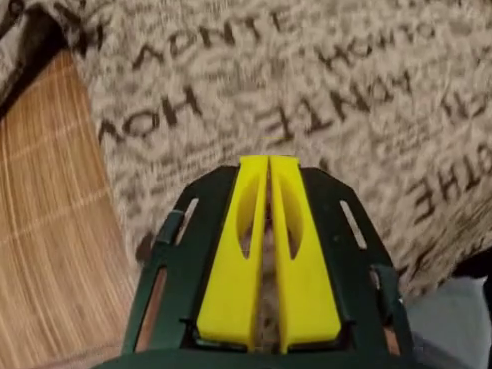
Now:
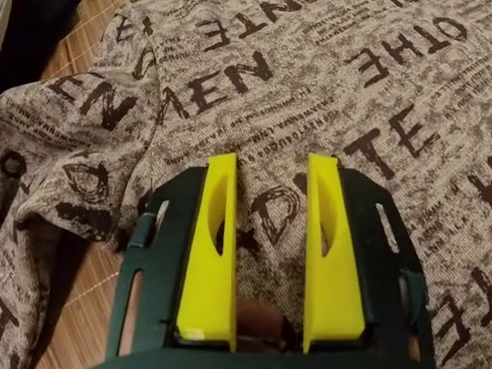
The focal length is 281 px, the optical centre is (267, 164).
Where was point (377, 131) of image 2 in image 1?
[258, 16]
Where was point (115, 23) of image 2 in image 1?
out of view
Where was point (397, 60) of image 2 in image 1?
out of view
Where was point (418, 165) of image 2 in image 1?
[278, 37]
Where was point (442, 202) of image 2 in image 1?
[288, 58]
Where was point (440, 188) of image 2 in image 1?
[289, 51]
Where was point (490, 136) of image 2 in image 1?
[342, 36]
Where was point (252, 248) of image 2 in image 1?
[158, 58]
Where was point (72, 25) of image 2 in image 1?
out of view
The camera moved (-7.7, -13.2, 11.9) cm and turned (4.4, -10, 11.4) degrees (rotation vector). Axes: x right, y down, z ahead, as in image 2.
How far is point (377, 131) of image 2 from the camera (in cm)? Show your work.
Same point in image 1: (258, 16)
Lens distortion: too large to triangulate
Depth ≈ 21.8 cm
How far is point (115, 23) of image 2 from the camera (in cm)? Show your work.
Same point in image 1: out of view, so can't triangulate
Depth ≈ 29.0 cm
